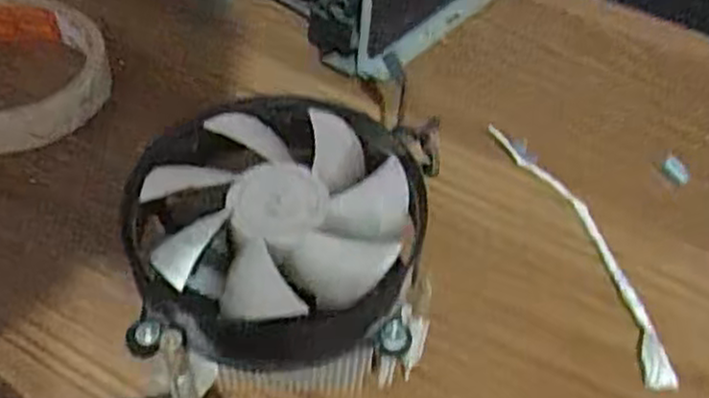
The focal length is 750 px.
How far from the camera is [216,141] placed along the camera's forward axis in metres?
0.26

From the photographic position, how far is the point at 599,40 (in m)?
0.40

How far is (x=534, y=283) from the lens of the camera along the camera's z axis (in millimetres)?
305

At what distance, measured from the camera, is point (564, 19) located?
41.0cm

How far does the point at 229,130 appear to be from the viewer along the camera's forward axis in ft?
0.85

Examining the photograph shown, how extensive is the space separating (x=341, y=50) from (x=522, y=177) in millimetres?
108

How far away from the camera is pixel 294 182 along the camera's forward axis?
0.796ft

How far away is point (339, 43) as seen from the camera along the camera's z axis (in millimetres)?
359

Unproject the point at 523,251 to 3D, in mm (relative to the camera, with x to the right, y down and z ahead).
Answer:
(72, 22, 314)

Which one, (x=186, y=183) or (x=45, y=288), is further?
(x=45, y=288)

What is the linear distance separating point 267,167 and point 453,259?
10.3 centimetres

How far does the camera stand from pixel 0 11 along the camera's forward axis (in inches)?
14.81

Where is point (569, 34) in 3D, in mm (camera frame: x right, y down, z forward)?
(119, -92, 404)

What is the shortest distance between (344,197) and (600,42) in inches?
9.21

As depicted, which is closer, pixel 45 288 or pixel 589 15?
pixel 45 288

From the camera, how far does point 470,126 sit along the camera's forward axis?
35.7cm

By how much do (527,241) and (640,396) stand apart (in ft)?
0.26

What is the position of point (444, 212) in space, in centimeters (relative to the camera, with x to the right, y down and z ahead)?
(4.0, 0.6, 32.9)

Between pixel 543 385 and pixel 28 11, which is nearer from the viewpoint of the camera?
pixel 543 385

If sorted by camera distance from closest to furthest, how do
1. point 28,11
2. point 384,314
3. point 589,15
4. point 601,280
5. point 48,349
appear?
point 384,314
point 48,349
point 601,280
point 28,11
point 589,15

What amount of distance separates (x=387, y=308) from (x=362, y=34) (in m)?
0.15

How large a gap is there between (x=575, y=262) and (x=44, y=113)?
0.776 feet

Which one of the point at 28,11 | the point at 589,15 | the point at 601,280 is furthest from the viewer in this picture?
the point at 589,15
